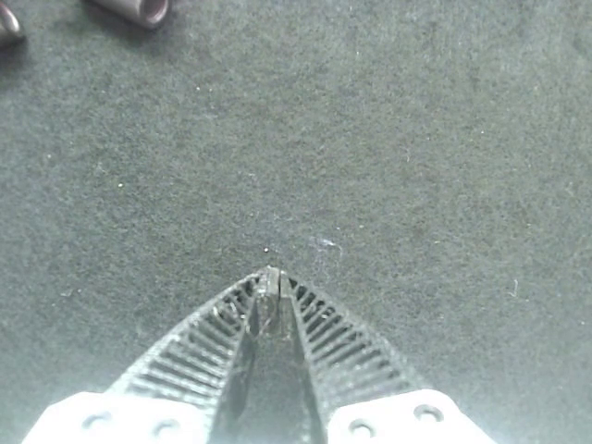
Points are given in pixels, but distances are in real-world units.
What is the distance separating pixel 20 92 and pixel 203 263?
95 millimetres

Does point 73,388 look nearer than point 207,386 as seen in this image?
No

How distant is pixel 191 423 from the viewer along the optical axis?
0.070 meters

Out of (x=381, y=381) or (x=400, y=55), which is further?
(x=400, y=55)

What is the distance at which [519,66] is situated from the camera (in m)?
0.149

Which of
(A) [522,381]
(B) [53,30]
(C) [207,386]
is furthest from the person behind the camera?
(B) [53,30]

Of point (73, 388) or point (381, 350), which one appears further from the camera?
point (73, 388)

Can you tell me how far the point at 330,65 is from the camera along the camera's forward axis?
15.2 cm

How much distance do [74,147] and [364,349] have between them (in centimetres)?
12.5

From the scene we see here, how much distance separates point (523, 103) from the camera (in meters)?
0.147

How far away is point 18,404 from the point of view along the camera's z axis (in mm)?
141

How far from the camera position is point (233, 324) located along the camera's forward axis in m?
0.102

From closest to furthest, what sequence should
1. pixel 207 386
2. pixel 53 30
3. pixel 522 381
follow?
pixel 207 386 < pixel 522 381 < pixel 53 30

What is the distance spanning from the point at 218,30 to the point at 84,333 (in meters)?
0.118

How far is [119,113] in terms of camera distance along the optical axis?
0.504 feet

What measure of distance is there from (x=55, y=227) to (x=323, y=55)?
11.4 cm

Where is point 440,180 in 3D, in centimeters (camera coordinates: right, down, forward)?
(5.1, -1.2, 14.4)

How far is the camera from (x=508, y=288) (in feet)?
0.454

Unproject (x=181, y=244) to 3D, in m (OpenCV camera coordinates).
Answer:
(-0.039, 0.010, 0.146)

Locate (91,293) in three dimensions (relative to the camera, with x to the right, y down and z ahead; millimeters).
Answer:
(-69, 27, 145)

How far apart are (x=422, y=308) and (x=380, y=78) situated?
0.267 feet

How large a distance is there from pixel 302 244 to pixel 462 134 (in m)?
0.067

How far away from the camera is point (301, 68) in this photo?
153 mm
